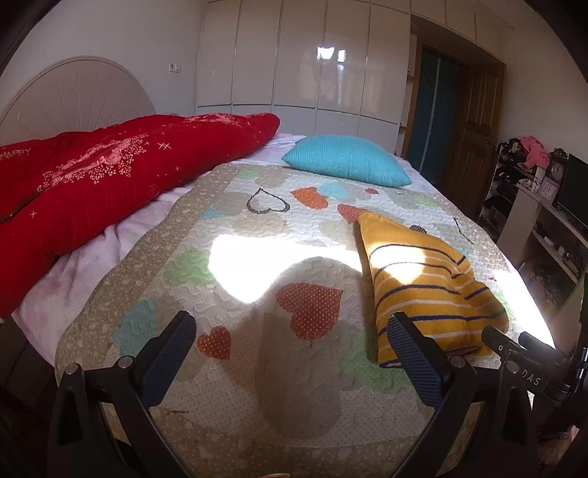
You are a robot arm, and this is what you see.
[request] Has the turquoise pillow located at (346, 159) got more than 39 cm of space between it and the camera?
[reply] Yep.
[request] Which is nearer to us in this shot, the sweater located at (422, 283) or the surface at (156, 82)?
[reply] The sweater located at (422, 283).
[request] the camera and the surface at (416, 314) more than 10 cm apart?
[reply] Yep.
